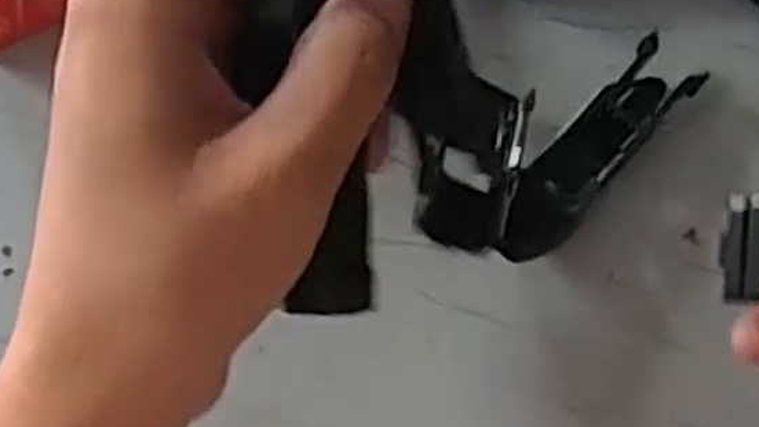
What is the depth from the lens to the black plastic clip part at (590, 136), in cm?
28.2
